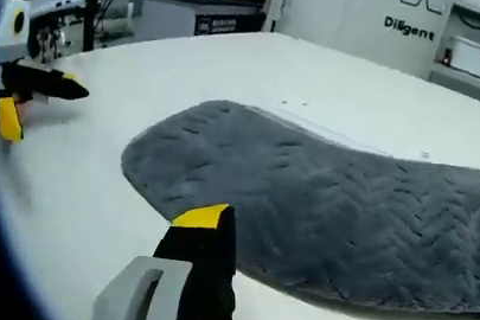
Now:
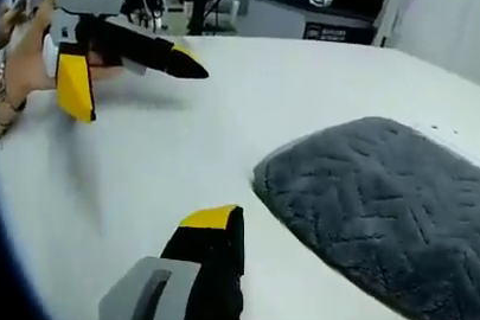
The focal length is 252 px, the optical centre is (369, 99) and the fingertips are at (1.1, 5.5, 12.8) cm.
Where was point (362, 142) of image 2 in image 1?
[193, 123]
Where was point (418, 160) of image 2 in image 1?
[241, 133]
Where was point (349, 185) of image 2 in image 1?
[181, 159]
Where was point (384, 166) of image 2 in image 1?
[206, 141]
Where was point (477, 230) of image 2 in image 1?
[285, 190]
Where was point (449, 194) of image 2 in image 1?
[262, 160]
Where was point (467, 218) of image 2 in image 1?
[276, 179]
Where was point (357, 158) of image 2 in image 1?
[186, 136]
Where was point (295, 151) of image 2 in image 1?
[147, 137]
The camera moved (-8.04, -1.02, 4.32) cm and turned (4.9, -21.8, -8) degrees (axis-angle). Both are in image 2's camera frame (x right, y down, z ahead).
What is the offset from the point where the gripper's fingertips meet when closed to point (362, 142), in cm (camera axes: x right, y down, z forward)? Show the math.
Match in image 1: (193, 123)
Lens distortion: too large to triangulate
Depth by eye ≈ 20.5 cm
Right of the camera = (x - centre x) * depth / focal length = (362 - 369) * 20.5 / 252 = -0.6 cm
Down from the camera = (y - centre y) * depth / focal length = (142 - 99) * 20.5 / 252 = 3.5 cm
Offset = (right, down, depth) - fingertips = (-0.6, 3.5, 20.5) - (1.1, 5.5, 12.8) = (-1.7, -2.0, 7.7) cm
Between the fingers? no
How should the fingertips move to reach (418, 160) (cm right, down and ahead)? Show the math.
Match in image 1: (241, 133)
Lens distortion: too large to triangulate
Depth by eye ≈ 20.6 cm
Right of the camera ≈ 4.2 cm
Down from the camera ≈ 5.2 cm
Offset = (right, down, depth) - fingertips = (4.2, 5.2, 20.6) - (1.1, 5.5, 12.8) = (3.1, -0.3, 7.8) cm
Between the fingers? no
